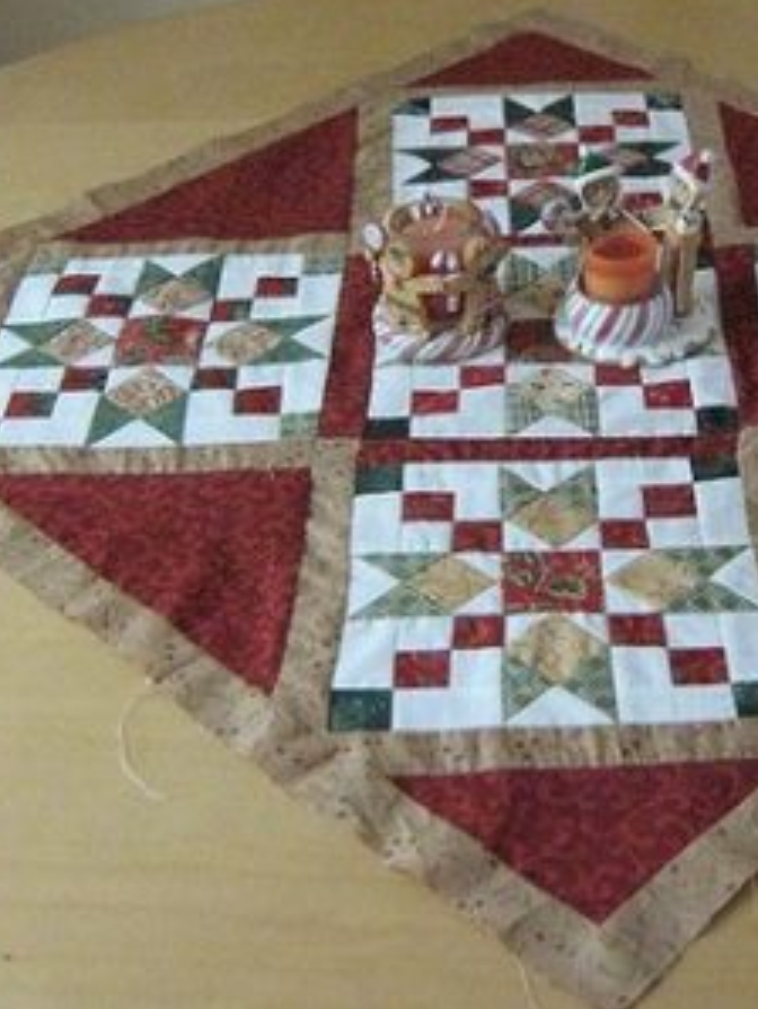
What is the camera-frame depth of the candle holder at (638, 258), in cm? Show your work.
Opposite edges: (608, 167), (608, 365)
Real span across the line of sight ≈ 13.5 cm
Span in the image = 365 - 167 = 198 px
Focal length ≈ 1850 px
Depth = focal length * real span / span in the image = 1850 * 13.5 / 198 = 126.1 cm
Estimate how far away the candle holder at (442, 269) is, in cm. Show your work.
Opposite edges: (434, 196), (434, 363)
Real span across the line of sight ≈ 11.4 cm
Span in the image = 363 - 196 = 167 px
Depth = focal length * real span / span in the image = 1850 * 11.4 / 167 = 126.3 cm
